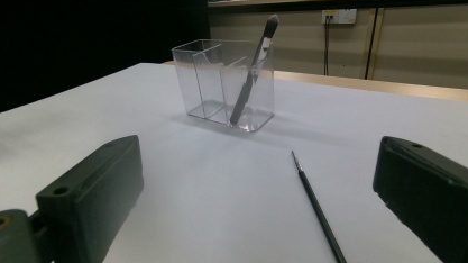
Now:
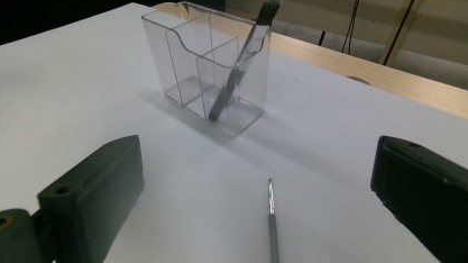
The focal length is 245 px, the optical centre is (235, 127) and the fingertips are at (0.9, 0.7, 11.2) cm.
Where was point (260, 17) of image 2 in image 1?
[266, 32]
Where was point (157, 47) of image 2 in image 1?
[184, 72]
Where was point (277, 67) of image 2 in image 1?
[279, 87]
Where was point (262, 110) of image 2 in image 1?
[272, 113]
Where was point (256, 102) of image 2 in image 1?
[266, 109]
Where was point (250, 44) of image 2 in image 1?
[260, 53]
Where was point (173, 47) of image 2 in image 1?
[199, 66]
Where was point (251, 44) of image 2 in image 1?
[261, 53]
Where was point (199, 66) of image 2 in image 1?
[222, 76]
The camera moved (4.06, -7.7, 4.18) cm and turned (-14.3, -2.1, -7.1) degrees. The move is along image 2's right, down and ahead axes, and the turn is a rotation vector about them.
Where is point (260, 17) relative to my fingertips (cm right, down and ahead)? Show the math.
In image 1: (266, 32)
Lens distortion: small
Without the rotation = (266, 32) rotated by (14.3, 2.1, 7.1) degrees = (298, -42)
Shift in y = -42 − 17 = -59 px
Pixels from centre = -42 − 127 = -169 px
Depth = (focal length × move down − pixels from centre × move ahead) ÷ shift = (245 × (-7.7) − (-169) × 4.18) ÷ (-59) = (-1886.5 − (-706.42)) ÷ (-59) = -1180.08 ÷ (-59) = 20.0 cm
Right of the camera = (x − centre x) × depth ÷ focal length = (260 − 235) × 20.0 ÷ 245 = 2.0 cm
Down from the camera = (y − centre y) × depth ÷ focal length = (17 − 127) × 20.0 ÷ 245 = -9.0 cm
From the fingertips = (right, down, depth) − fingertips = (2.0, -9.0, 20.0) − (0.9, 0.7, 11.2) = (1.1, -9.7, 8.8) cm
Between the fingers? no
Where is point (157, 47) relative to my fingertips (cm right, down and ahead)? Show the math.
In image 1: (184, 72)
Lens distortion: small
Without the rotation = (184, 72) rotated by (14.3, 2.1, 7.1) degrees = (201, -3)
Shift in y = -3 − 47 = -50 px
Pixels from centre = -3 − 127 = -130 px
Depth = (focal length × move down − pixels from centre × move ahead) ÷ shift = (245 × (-7.7) − (-130) × 4.18) ÷ (-50) = (-1886.5 − (-543.4)) ÷ (-50) = -1343.1 ÷ (-50) = 26.9 cm
Right of the camera = (x − centre x) × depth ÷ focal length = (157 − 235) × 26.9 ÷ 245 = -8.6 cm
Down from the camera = (y − centre y) × depth ÷ focal length = (47 − 127) × 26.9 ÷ 245 = -8.8 cm
From the fingertips = (right, down, depth) − fingertips = (-8.6, -8.8, 26.9) − (0.9, 0.7, 11.2) = (-9.5, -9.5, 15.7) cm
Between the fingers? no
